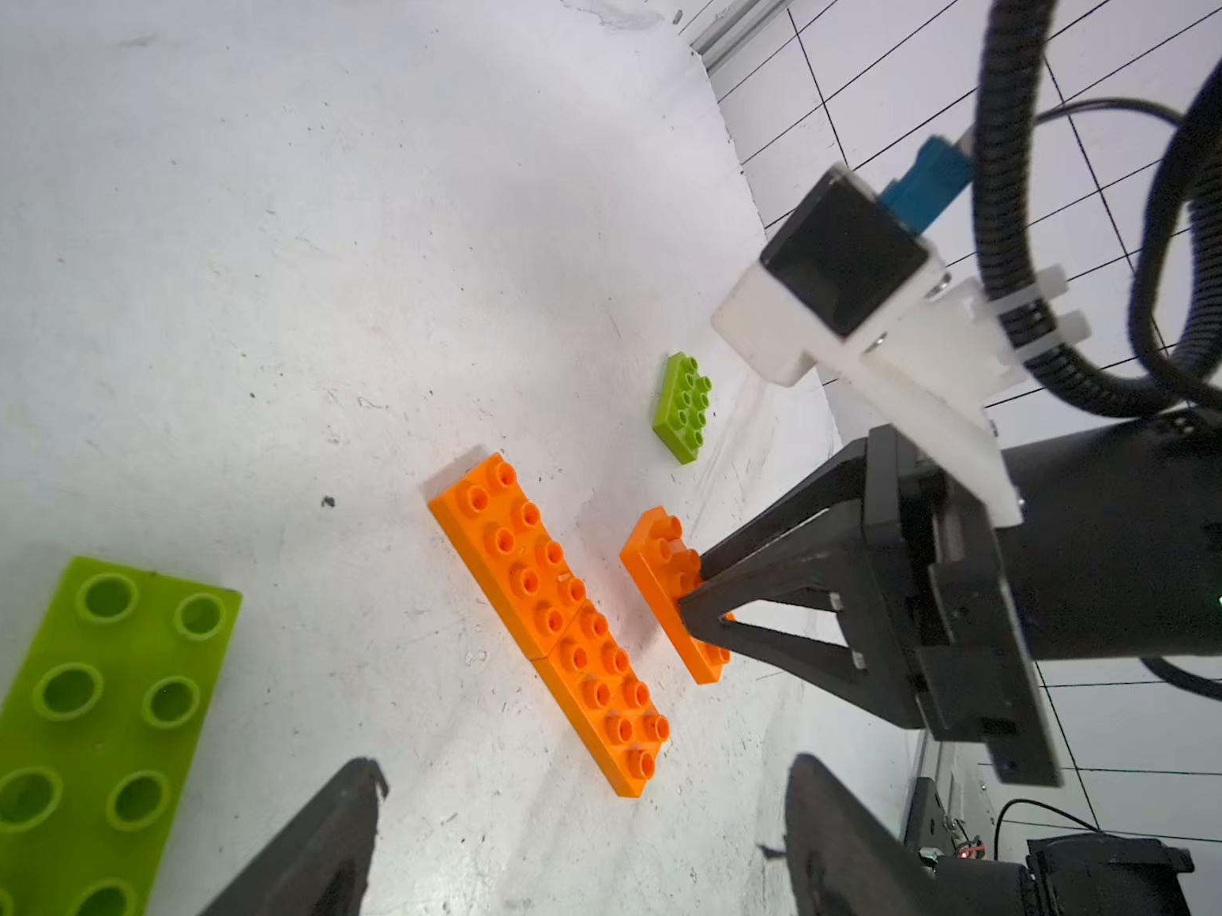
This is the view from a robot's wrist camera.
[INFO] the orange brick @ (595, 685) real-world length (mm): 62
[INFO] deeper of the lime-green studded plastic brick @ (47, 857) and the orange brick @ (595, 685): orange brick
